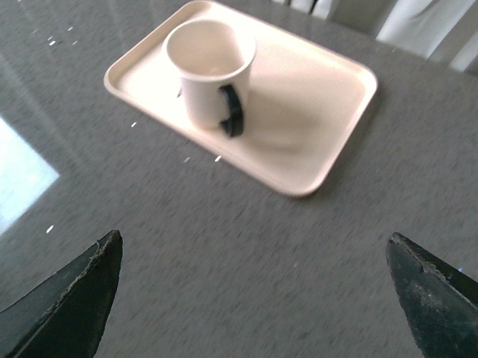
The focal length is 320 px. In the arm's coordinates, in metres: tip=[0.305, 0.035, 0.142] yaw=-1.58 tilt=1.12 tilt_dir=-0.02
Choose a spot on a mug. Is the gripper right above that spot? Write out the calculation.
Mug: pixel (211, 54)
Where the gripper would land: (227, 332)
Error right in the image ≈ -0.024 m
Error up in the image ≈ 0.266 m
Image right, in the arm's axes = (cos(yaw), sin(yaw)) = (cos(-1.58), sin(-1.58)) = (-0.009, -1.000)
Image up, in the arm's axes = (-sin(yaw), cos(yaw)) = (1.000, -0.009)
Move = error right × image right + error up × image up = -0.024 × (-0.009, -1.000) + 0.266 × (1.000, -0.009) = (0.266, 0.022) m
Goal = tip + move = (0.305, 0.035) + (0.266, 0.022) = (0.571, 0.057) m
Length of the move = √(0.266² + 0.022²) = 0.267 m
Lined up (within 0.02 m)? 0.267 ≥ 0.02, so no
